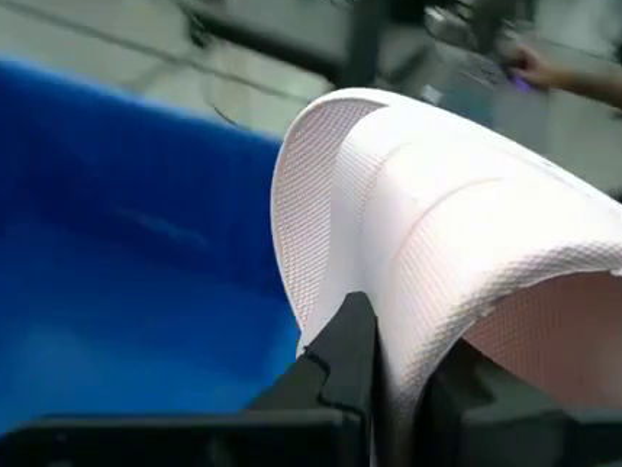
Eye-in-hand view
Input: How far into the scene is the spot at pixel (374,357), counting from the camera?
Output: 7.8 centimetres
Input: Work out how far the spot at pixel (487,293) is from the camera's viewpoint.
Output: 7.4 centimetres
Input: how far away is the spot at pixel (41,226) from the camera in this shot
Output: 58.2 centimetres
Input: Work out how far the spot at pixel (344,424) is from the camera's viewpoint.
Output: 3.5 centimetres
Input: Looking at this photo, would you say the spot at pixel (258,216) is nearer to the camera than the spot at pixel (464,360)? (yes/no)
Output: no
